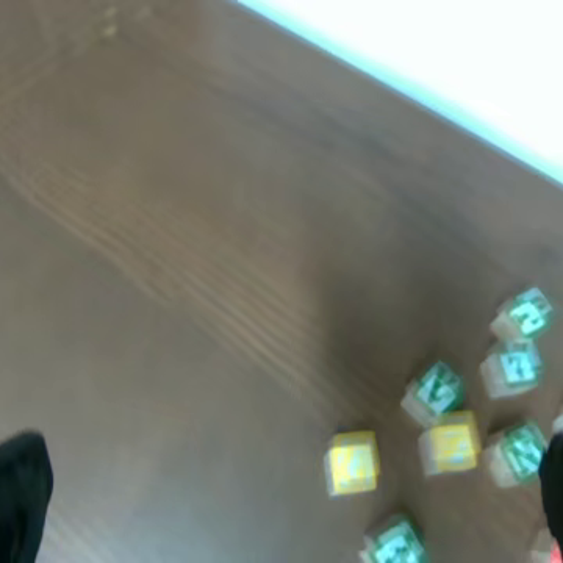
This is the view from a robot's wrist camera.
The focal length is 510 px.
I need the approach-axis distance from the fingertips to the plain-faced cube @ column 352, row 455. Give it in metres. Approximately 0.198 metres.
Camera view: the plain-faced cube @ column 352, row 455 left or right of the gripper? I'd say right.
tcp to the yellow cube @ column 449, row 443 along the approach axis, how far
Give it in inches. Around 8.3 inches to go.
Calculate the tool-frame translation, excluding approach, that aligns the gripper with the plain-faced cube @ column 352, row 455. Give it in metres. Go 0.044 metres right and 0.196 metres down.
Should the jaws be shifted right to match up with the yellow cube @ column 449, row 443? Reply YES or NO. YES
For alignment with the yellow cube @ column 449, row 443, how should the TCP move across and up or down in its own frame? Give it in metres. It's 0.116 metres right and 0.196 metres down in the gripper's frame.
